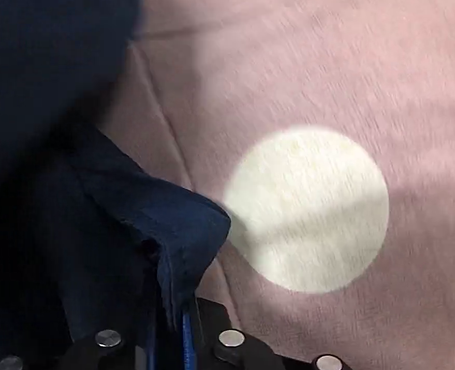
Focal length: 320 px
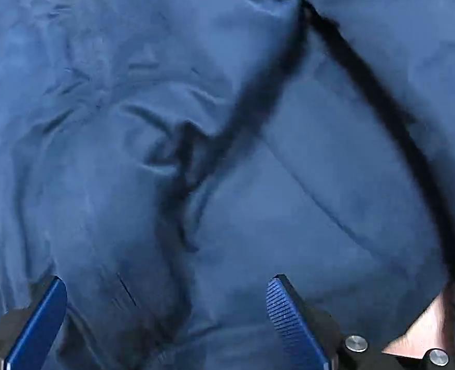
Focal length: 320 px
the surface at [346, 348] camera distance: 0.074 metres
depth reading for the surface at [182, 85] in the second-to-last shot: 0.124 metres
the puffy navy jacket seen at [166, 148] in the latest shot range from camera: 0.162 metres
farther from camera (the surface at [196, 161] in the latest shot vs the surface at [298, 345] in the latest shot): The surface at [196, 161] in the latest shot
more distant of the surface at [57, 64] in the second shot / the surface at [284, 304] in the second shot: The surface at [57, 64] in the second shot
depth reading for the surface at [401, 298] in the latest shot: 0.156 metres
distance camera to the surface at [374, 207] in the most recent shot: 0.161 metres
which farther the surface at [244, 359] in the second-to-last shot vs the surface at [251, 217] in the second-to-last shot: The surface at [251, 217] in the second-to-last shot
